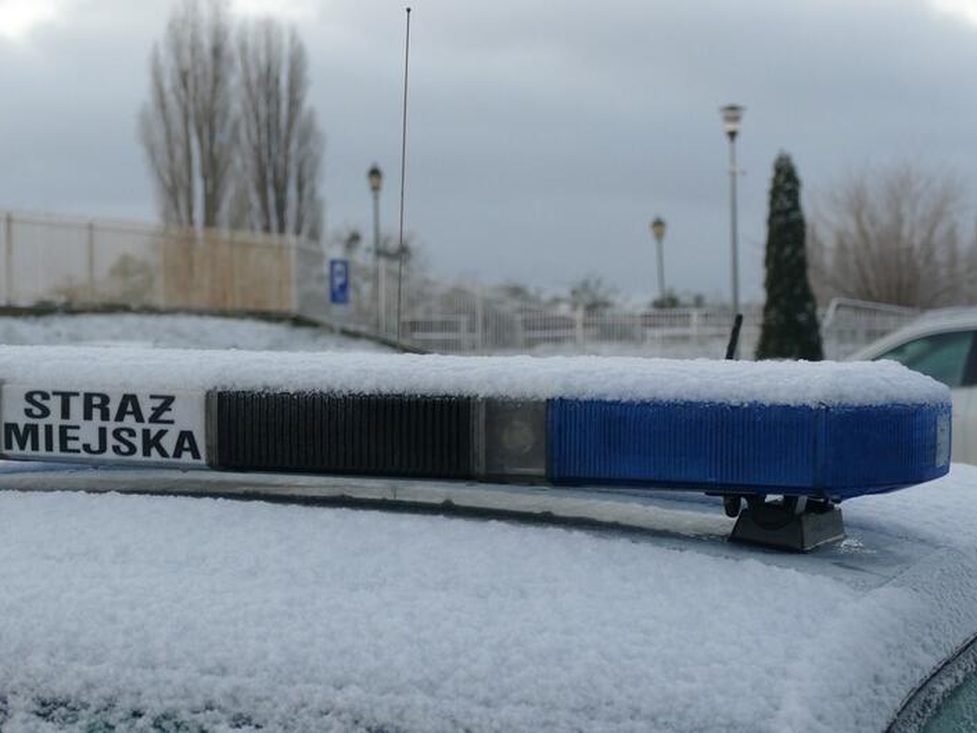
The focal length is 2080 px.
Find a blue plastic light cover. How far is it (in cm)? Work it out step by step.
Position in the image: (747, 446)
Endpoints: (548, 444), (947, 449)
Span in pixels = sqrt((947 - 548)**2 + (449 - 444)**2) = 399 px
Real span ~ 37.3 cm
Distance = focal length * real span / span in pixels = 2080 * 37.3 / 399 = 194.4 cm
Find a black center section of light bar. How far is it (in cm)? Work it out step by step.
Position in the image: (345, 434)
Endpoints: (218, 431), (470, 439)
Span in pixels = sqrt((470 - 218)**2 + (439 - 431)**2) = 252 px
Real span ~ 24.1 cm
Distance = focal length * real span / span in pixels = 2080 * 24.1 / 252 = 198.9 cm
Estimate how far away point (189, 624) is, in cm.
190.8
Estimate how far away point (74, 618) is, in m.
1.914
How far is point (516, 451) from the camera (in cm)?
196.7
